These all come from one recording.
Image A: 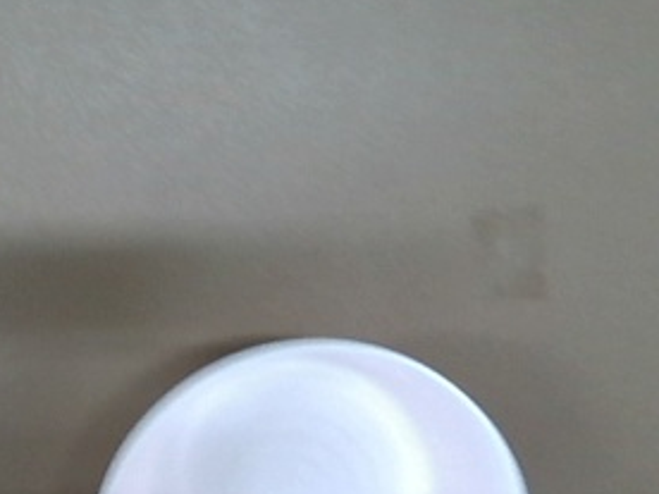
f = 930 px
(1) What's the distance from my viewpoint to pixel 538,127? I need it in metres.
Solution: 0.296 meters
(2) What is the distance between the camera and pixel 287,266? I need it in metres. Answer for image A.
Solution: 0.285 meters
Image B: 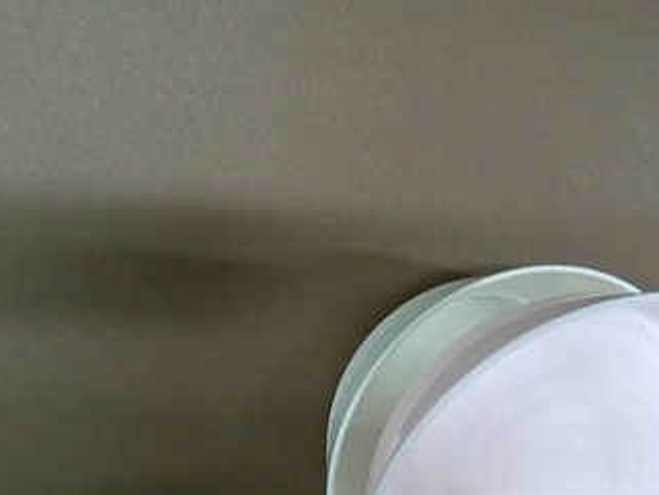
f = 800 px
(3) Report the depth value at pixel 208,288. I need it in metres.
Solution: 0.234 meters
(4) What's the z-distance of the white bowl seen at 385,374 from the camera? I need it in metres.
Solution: 0.216 meters
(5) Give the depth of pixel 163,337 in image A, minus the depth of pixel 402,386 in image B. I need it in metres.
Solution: 0.071 meters
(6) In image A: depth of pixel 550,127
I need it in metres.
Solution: 0.297 meters
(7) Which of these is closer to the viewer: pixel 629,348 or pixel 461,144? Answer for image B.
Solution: pixel 629,348
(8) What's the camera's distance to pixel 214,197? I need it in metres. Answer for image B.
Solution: 0.230 meters
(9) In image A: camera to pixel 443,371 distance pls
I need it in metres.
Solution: 0.298 meters
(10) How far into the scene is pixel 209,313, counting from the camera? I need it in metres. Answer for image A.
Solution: 0.281 meters
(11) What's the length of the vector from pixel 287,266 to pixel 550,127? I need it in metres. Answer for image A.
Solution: 0.088 meters
